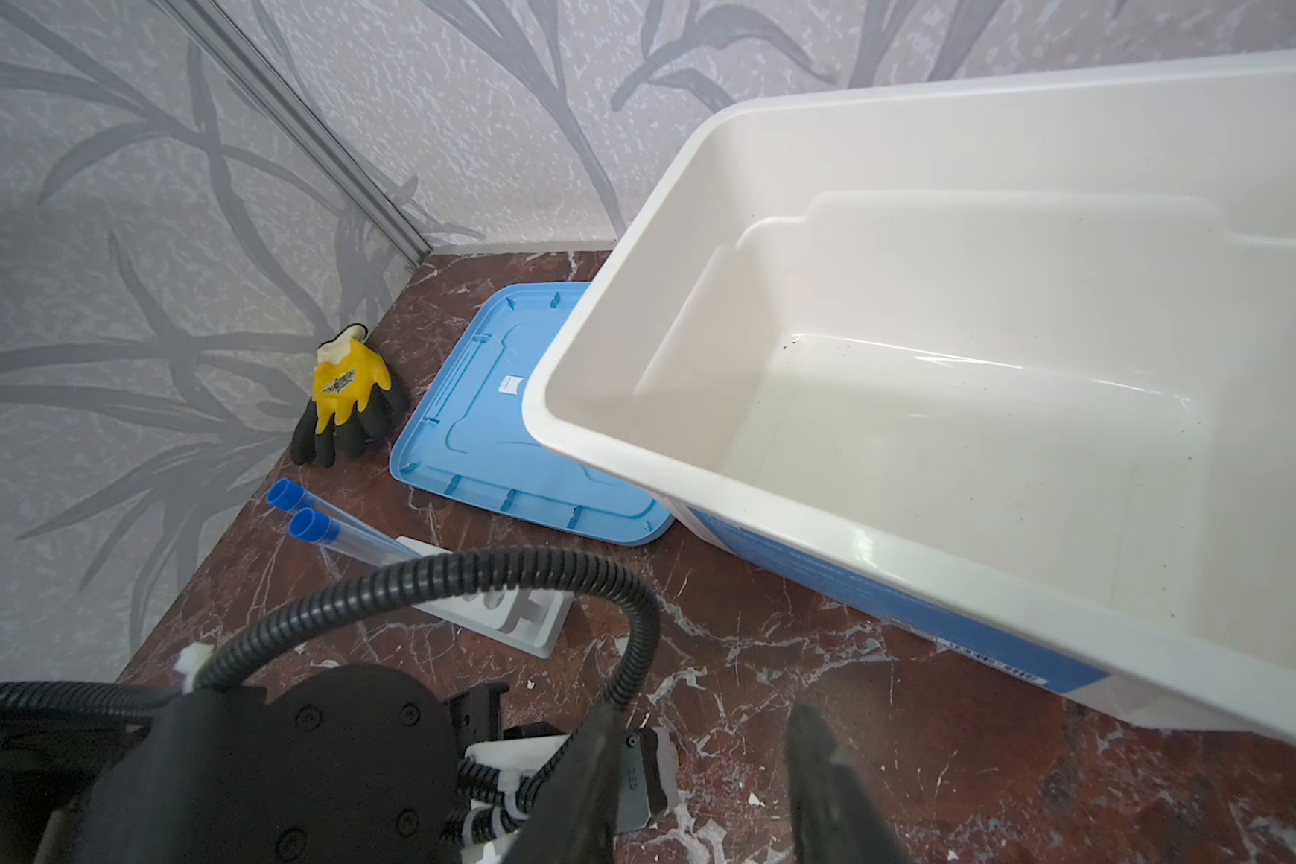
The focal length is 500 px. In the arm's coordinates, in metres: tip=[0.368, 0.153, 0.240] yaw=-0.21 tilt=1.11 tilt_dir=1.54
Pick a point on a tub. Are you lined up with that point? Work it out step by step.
Tub: at (1085, 128)
Spot straight below the gripper: (839, 784)
Offset right in the image ≈ 0.170 m
Offset up in the image ≈ 0.228 m
Image right, in the arm's axes = (cos(yaw), sin(yaw)) = (cos(-0.21), sin(-0.21)) = (0.978, -0.208)
Image up, in the arm's axes = (-sin(yaw), cos(yaw)) = (0.208, 0.978)
Move = offset right × image right + offset up × image up = 0.170 × (0.978, -0.208) + 0.228 × (0.208, 0.978) = (0.214, 0.188) m
Target = tip + move = (0.368, 0.153) + (0.214, 0.188) = (0.582, 0.341) m
Length of the move = √(0.214² + 0.188²) = 0.285 m
Lined up (within 0.02 m)? 0.285 ≥ 0.02, so no
